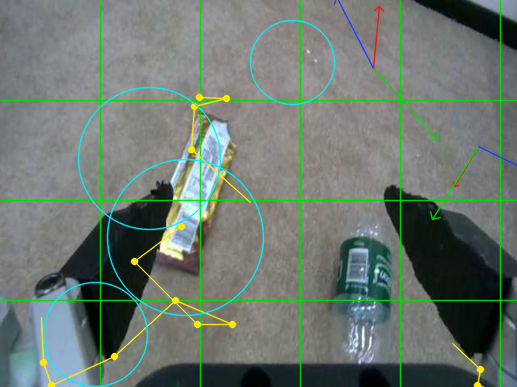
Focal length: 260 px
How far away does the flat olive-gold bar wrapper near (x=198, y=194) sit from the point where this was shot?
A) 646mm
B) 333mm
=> B
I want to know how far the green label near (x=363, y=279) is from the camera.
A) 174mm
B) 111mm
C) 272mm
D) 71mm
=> C
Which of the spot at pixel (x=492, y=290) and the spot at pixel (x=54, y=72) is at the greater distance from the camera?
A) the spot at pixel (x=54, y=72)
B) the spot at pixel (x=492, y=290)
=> A
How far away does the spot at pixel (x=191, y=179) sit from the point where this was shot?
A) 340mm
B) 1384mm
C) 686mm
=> A
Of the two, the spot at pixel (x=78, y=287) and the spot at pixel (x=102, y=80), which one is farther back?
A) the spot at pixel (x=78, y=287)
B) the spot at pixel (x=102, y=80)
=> B
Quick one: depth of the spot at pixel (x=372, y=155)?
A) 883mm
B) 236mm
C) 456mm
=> C
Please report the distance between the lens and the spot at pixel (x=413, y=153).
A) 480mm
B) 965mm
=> A
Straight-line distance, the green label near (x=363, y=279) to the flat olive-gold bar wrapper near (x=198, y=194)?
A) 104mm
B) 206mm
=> B
